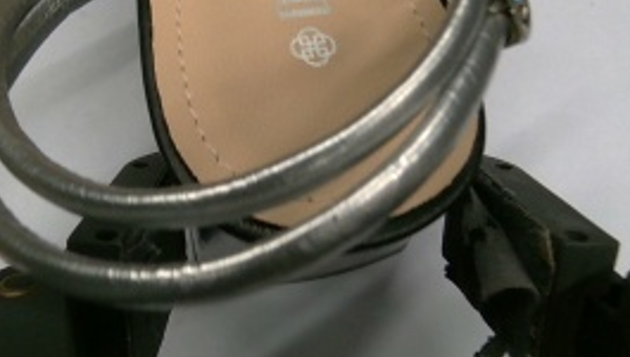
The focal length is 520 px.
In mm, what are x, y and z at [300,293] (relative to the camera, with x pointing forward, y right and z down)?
(120, -4, 26)

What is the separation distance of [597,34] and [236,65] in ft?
0.415

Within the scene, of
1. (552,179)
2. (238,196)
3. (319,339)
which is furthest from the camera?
(552,179)

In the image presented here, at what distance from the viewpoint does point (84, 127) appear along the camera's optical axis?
0.131m

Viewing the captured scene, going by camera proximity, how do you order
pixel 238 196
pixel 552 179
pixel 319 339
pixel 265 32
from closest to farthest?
pixel 238 196
pixel 265 32
pixel 319 339
pixel 552 179

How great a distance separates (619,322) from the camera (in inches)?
2.63

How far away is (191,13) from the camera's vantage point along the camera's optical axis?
7.7cm

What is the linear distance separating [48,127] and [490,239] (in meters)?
0.110

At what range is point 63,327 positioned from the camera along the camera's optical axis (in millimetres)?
57

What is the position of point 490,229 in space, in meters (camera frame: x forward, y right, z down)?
(0.085, 0.028, 0.008)

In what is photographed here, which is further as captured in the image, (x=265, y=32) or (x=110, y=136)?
(x=110, y=136)

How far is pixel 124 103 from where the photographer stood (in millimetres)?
135

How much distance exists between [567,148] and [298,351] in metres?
0.087

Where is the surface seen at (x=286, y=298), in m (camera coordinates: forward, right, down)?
(0.119, -0.007, 0.028)

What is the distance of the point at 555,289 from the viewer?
72 millimetres

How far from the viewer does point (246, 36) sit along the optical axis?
7.6 centimetres

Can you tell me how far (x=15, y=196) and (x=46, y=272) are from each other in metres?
0.075

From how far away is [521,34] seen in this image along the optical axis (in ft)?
0.227

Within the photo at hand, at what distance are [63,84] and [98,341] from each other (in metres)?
0.092

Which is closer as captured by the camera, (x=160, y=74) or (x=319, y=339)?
(x=160, y=74)

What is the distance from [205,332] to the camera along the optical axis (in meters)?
0.115

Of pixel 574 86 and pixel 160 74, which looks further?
pixel 574 86
